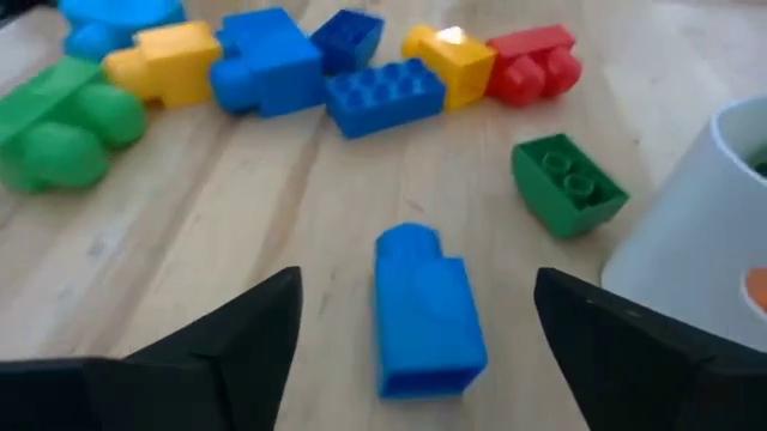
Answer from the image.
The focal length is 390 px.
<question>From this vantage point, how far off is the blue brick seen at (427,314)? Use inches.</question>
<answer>That's 4.9in.</answer>
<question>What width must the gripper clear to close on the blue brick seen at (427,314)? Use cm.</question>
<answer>Close to 3.3cm.</answer>
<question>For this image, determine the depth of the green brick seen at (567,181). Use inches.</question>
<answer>The green brick seen at (567,181) sits about 7.1in away.</answer>
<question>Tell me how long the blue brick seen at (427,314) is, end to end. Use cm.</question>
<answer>Roughly 6.1cm.</answer>
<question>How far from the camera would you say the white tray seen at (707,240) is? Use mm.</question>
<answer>Estimated at 114mm.</answer>
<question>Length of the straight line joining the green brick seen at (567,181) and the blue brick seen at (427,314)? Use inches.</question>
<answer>Around 4.1in.</answer>
